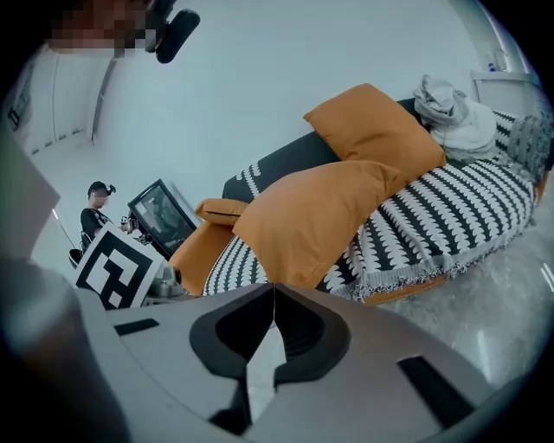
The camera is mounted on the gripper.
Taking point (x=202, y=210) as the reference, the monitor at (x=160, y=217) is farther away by 379 mm.
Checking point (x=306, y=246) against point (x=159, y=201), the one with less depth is point (x=306, y=246).
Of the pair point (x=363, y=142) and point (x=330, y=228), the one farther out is point (x=363, y=142).
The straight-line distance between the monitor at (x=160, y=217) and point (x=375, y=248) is 1474 mm.
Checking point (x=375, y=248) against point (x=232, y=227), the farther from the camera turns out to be point (x=232, y=227).
